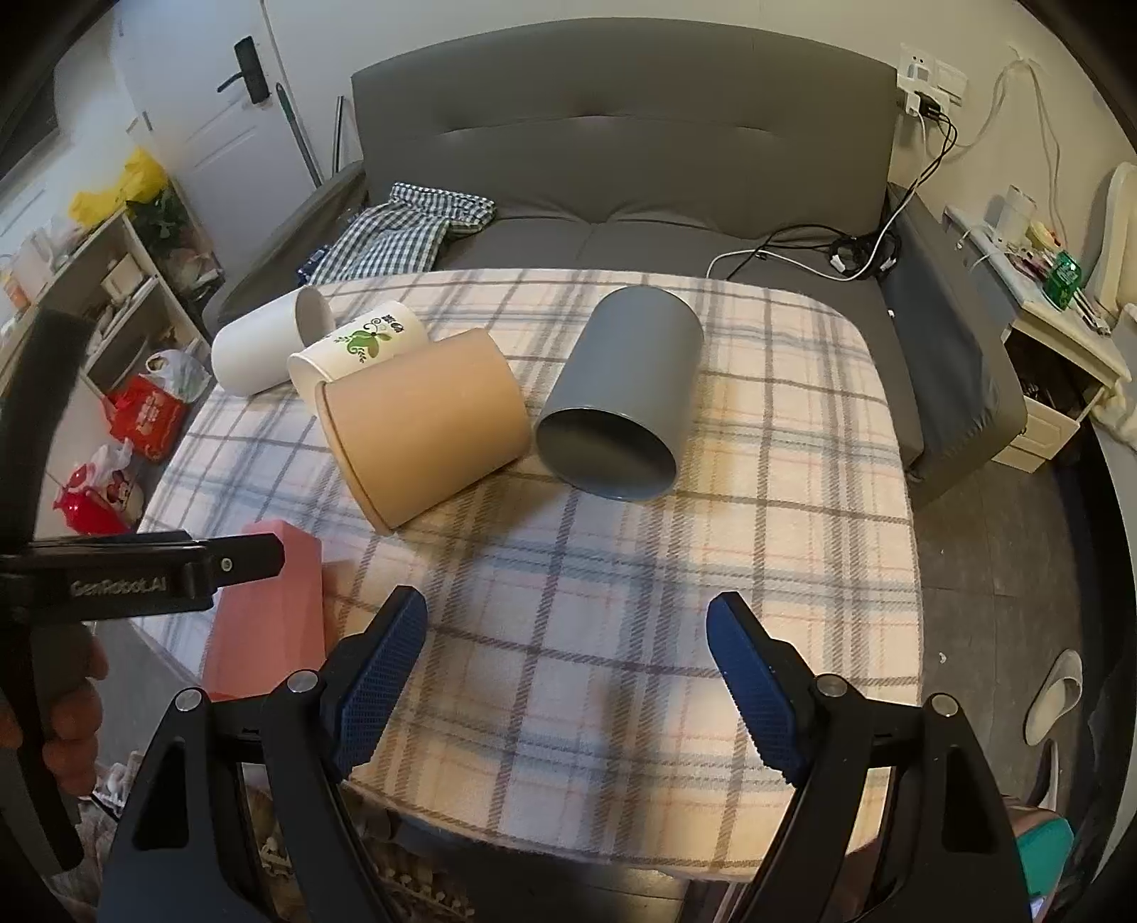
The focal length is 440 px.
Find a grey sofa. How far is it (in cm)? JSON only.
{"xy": [626, 143], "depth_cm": 64.9}
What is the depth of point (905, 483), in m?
0.213
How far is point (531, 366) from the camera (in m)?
0.288
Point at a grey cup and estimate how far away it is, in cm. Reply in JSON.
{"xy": [626, 391], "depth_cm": 17.9}
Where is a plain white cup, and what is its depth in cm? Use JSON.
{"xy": [249, 348], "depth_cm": 26.7}
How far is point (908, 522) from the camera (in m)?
0.199
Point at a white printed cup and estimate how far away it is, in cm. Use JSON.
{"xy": [356, 348], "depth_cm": 23.5}
